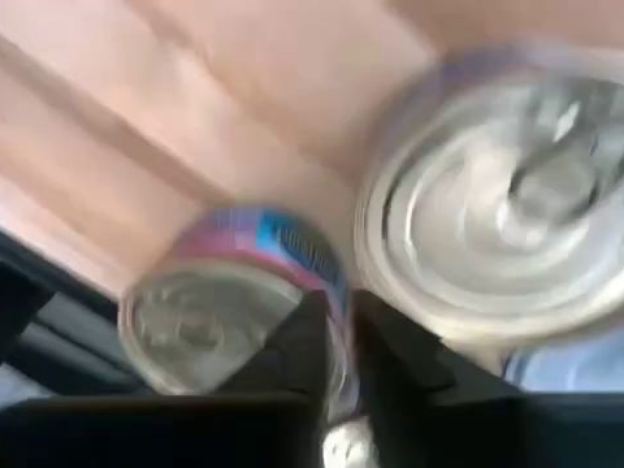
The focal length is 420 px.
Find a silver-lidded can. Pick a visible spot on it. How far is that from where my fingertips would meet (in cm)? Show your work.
Where the fingertips would meet: pixel (346, 305), depth ≈ 10.9 cm
Silver-lidded can: pixel (536, 215), depth ≈ 10.6 cm
Forward = object depth - fingertip depth = 10.6 - 10.9 = -0.3 cm
Right of the fingertips ≈ 4.8 cm
Down from the fingertips ≈ -2.3 cm
Distance = √(forward² + right² + down²) = √((-0.3)² + 4.8² + (-2.3)²) = 5.3 cm
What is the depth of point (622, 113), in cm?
9.1
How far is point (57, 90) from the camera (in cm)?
15.3
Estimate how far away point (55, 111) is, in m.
0.158
